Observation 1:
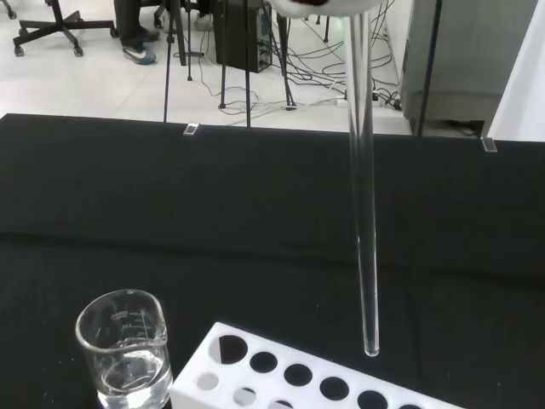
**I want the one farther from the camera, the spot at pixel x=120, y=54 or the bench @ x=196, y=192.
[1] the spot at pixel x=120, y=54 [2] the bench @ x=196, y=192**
[1]

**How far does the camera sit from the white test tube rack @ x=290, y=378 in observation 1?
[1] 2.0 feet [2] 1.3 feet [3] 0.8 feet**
[2]

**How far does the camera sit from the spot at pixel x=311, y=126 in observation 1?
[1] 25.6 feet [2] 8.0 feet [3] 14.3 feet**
[2]

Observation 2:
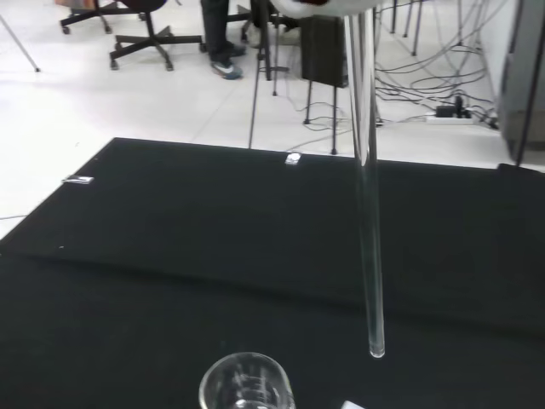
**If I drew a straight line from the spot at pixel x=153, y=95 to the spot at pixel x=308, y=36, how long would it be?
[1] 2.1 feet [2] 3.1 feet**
[2]

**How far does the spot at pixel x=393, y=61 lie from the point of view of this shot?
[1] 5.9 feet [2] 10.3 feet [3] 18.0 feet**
[2]

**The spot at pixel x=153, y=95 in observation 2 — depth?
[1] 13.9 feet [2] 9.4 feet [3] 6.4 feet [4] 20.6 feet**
[2]

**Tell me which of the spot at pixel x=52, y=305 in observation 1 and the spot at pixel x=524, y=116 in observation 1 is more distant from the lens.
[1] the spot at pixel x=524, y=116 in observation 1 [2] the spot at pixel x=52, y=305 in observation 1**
[1]

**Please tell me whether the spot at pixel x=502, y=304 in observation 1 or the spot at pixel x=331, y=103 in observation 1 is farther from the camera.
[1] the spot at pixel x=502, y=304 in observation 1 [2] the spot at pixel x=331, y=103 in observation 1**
[2]

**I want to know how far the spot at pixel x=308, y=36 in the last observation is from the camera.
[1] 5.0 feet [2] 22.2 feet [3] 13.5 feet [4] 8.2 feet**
[4]

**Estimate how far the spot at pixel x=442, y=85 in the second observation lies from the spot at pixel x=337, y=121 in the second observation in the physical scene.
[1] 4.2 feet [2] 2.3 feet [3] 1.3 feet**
[2]

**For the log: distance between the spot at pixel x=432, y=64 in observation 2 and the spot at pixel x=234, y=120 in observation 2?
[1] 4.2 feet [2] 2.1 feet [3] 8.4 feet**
[1]

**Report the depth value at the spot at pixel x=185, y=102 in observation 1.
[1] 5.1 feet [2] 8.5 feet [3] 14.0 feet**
[2]

